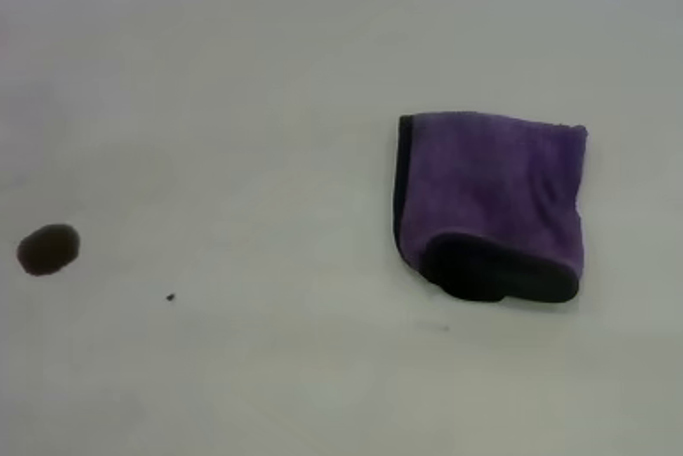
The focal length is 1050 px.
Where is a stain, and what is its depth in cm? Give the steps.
Pixel: (46, 251)
Endpoints: (20, 264), (77, 235)
Apparent size = sqrt((77 - 20)^2 + (264 - 235)^2) = 64 px
Real size: about 3.5 cm
Depth = focal length * real size / apparent size = 1050 * 3.5 / 64 = 57.4 cm
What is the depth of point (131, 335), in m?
0.565
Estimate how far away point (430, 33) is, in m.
0.677
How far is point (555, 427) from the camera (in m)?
0.528
